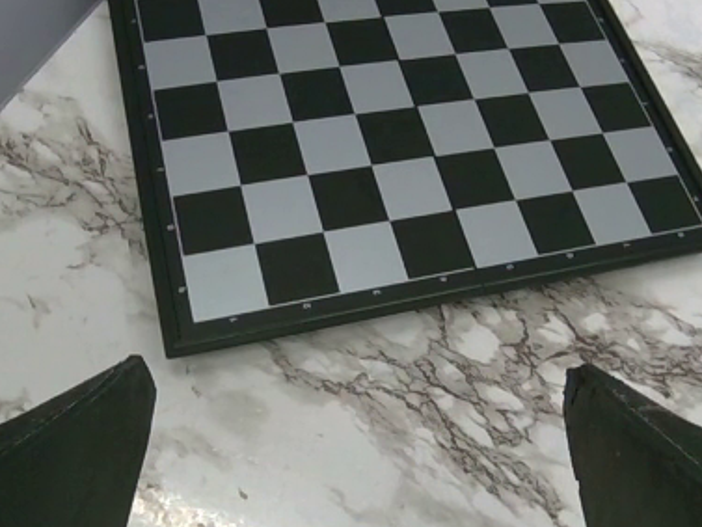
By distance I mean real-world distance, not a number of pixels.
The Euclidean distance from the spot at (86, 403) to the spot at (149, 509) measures 22.4 centimeters.
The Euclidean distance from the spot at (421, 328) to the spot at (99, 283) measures 16.5 centimeters.
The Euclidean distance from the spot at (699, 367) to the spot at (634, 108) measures 16.2 centimeters.
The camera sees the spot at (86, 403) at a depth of 12.1 centimeters.
